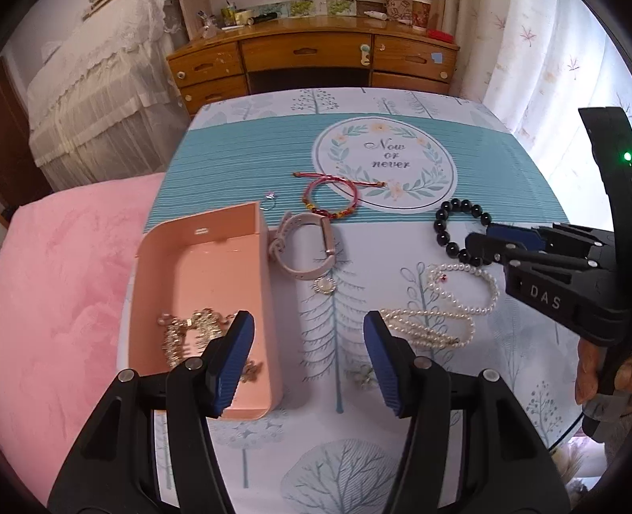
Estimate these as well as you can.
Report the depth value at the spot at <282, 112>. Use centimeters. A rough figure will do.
It's roughly 38 cm from the lens.
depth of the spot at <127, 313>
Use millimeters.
The depth is 217 mm.
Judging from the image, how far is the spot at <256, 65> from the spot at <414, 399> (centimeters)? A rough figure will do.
Somewhere around 110 cm.
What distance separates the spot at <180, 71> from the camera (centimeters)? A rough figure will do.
It's 70 cm away.
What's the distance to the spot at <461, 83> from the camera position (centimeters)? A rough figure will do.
Roughly 69 cm from the viewpoint.
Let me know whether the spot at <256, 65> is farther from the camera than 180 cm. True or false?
false
